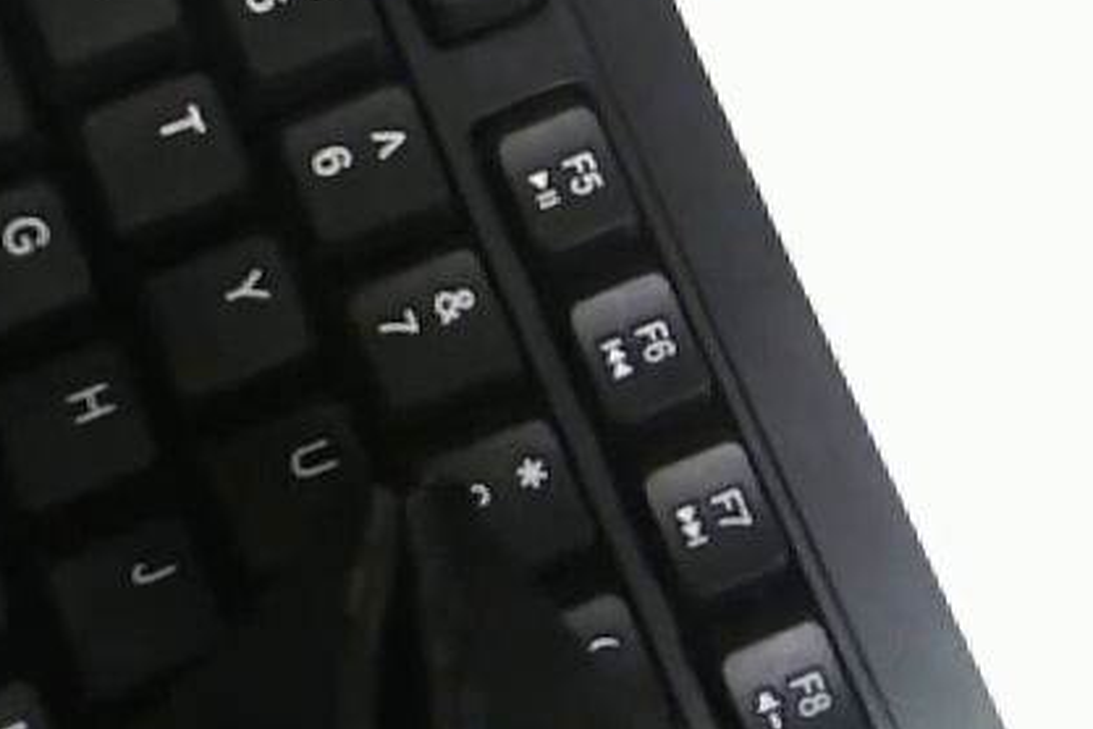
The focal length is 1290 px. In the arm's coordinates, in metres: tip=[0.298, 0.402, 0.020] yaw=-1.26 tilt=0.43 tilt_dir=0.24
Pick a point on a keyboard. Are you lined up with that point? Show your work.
Keyboard: pixel (137, 132)
Going straight down, the gripper lands at: (393, 624)
Offset right in the picture ~ -0.028 m
Offset up in the picture ~ 0.050 m
Picture right, in the arm's axes = (cos(yaw), sin(yaw)) = (cos(-1.26), sin(-1.26)) = (0.306, -0.952)
Picture up, in the arm's axes = (-sin(yaw), cos(yaw)) = (0.952, 0.306)
Move = offset right * picture right + offset up * picture up = -0.028 * (0.306, -0.952) + 0.050 * (0.952, 0.306) = (0.039, 0.042) m
New position = tip + move = (0.298, 0.402) + (0.039, 0.042) = (0.337, 0.444) m
Length of the move = sqrt(0.039**2 + 0.042**2) = 0.057 m
Lined up (within 0.02 m)? 0.057 >= 0.02, so no
